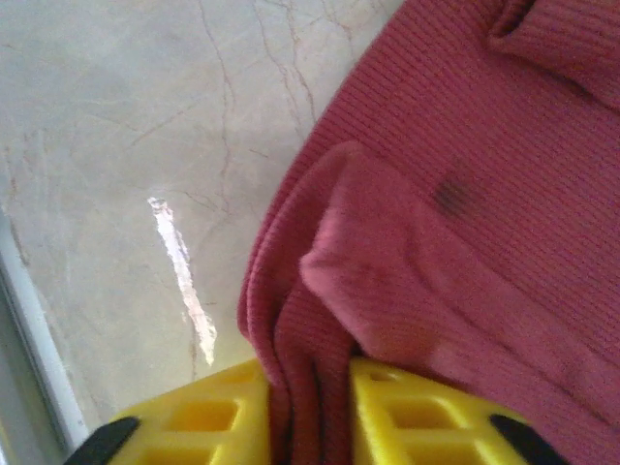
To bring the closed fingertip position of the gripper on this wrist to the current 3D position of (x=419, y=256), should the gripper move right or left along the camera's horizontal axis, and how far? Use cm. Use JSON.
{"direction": "right", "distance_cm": 2.4}

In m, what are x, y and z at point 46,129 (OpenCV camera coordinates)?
(-0.065, -0.026, 0.095)

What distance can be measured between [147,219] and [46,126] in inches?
1.37

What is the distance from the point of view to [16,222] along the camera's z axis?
0.096 metres

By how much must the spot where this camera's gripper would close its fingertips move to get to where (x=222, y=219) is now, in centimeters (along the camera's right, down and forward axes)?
(-2.2, -3.9, 0.1)

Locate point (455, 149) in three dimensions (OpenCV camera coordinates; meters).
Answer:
(0.035, -0.019, 0.088)

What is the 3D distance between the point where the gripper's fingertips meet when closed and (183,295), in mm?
38

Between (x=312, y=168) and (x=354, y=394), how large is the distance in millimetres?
48

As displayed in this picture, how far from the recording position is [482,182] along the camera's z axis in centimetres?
8.8

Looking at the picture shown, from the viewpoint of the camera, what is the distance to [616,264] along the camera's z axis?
3.50 inches

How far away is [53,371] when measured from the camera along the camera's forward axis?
0.098 metres

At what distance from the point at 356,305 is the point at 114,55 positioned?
0.276 ft

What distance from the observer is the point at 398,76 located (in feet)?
0.284

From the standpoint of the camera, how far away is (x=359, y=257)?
0.080 meters

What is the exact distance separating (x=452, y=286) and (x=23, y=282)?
10.7 centimetres

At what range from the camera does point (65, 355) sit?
9.7 centimetres

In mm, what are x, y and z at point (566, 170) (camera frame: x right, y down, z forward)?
(61, -15, 88)

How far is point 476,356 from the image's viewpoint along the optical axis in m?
0.083

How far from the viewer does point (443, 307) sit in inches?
3.30

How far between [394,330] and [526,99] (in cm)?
6.1

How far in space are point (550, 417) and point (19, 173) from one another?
0.463 ft
